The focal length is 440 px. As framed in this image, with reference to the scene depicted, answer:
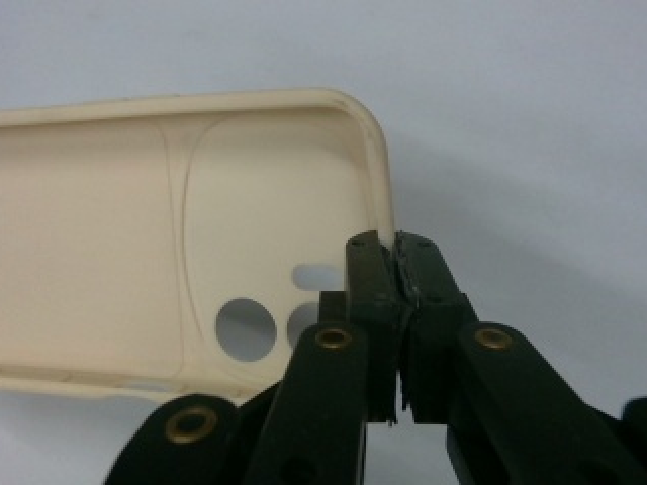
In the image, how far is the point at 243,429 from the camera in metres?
0.057

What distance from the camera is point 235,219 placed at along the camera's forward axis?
0.100 meters

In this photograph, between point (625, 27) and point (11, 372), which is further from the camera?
point (625, 27)

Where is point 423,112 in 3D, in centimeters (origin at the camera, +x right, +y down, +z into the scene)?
(4.4, -5.7, 18.8)

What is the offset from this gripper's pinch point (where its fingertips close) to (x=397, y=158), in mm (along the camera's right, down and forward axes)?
(16, -44, 74)

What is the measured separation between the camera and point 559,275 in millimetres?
163

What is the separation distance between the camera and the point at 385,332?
7.2 cm

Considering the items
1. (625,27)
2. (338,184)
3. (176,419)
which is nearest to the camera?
(176,419)

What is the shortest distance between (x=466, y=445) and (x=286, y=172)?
64 millimetres

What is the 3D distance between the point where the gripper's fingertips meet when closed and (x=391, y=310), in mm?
40

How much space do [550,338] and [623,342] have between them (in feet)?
0.084

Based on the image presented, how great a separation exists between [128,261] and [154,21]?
0.562ft

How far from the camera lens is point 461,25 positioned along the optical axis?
0.642 ft

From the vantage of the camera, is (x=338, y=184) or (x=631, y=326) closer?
(x=338, y=184)

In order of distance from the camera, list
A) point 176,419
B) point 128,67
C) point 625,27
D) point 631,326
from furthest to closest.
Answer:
point 128,67 > point 625,27 > point 631,326 > point 176,419

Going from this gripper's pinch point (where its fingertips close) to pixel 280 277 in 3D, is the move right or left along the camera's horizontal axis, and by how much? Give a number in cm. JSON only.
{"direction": "left", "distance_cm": 2.5}

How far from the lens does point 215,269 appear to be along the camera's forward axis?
10.2 cm

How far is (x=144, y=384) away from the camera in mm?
106

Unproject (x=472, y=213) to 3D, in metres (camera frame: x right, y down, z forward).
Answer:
(0.060, -0.012, 0.175)

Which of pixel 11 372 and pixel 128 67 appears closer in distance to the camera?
pixel 11 372

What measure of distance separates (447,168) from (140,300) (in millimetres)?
129

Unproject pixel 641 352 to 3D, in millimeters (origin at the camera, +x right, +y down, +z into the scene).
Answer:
(116, 40, 152)

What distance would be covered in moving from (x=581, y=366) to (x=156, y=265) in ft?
0.484

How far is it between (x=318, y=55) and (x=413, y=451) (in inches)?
6.82

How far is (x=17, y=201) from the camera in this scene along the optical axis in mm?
106

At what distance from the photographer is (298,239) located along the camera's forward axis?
100 millimetres

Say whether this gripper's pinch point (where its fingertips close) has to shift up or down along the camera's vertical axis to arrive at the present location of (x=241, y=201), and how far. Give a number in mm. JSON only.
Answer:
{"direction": "up", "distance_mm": 18}
